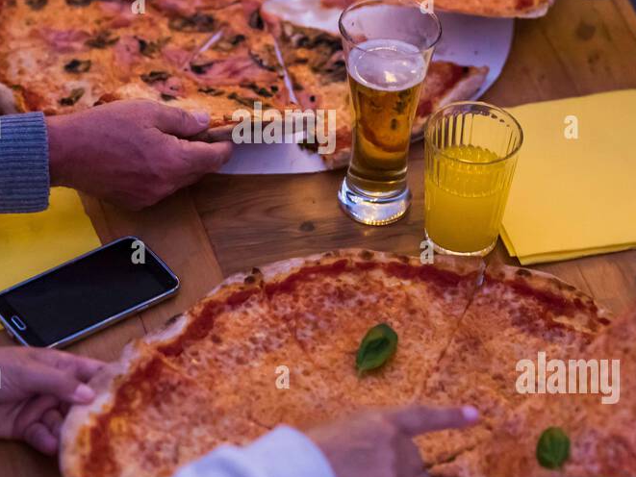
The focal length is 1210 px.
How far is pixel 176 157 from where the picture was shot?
87.6 inches

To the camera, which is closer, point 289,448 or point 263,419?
point 289,448

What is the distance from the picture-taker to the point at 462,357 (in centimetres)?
203

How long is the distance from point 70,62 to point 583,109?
110 centimetres

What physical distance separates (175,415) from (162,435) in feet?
0.15

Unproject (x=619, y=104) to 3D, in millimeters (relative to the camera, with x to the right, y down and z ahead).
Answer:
(623, -278, 2513)

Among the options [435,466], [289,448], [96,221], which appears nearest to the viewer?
[289,448]

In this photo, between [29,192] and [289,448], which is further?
[29,192]

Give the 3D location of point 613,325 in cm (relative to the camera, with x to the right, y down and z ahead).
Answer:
(48, 14, 198)

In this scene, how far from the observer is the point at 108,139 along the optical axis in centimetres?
220

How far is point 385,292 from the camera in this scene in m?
2.12

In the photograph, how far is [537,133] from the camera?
246 cm

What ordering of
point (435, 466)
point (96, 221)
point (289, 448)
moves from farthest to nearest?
1. point (96, 221)
2. point (435, 466)
3. point (289, 448)

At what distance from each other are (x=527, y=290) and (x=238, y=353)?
515 mm

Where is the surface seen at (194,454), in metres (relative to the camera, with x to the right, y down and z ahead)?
(-0.19, 0.33, 1.86)

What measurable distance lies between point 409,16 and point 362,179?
0.34 metres

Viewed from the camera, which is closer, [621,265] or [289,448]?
[289,448]

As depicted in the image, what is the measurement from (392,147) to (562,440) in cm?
65

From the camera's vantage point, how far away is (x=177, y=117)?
7.51 ft

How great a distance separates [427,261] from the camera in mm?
2164

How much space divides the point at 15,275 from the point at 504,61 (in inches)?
45.2

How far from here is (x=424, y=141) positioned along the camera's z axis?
7.58 ft

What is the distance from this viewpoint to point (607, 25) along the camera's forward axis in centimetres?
272
